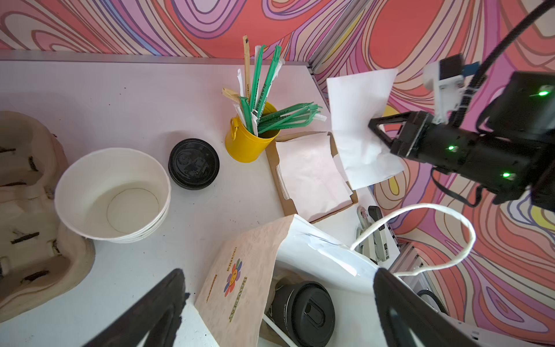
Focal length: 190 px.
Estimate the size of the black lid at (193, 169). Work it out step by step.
Actual size ≈ 9.3 cm
Endpoints: (193, 138), (193, 189)
Size in pixels = 189 - 138 = 51 px
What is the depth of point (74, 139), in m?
0.330
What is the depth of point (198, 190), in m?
0.382
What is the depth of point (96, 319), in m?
0.275
